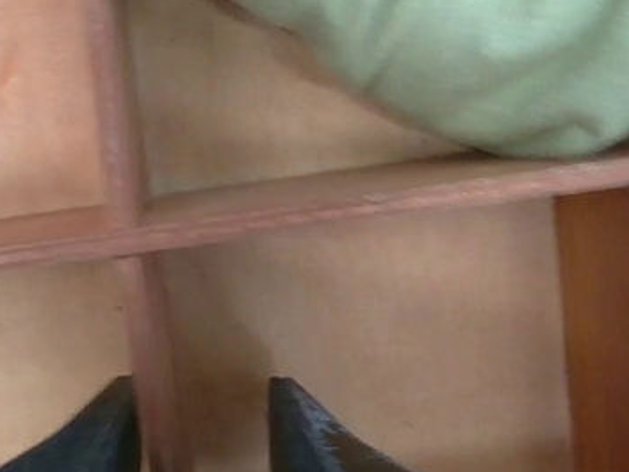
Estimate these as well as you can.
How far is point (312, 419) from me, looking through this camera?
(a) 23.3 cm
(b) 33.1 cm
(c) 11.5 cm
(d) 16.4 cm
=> c
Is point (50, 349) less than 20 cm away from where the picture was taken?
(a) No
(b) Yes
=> b
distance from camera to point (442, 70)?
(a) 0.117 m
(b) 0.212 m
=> a
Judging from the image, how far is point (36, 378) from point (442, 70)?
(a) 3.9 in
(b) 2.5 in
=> a
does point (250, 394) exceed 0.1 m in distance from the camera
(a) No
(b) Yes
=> b
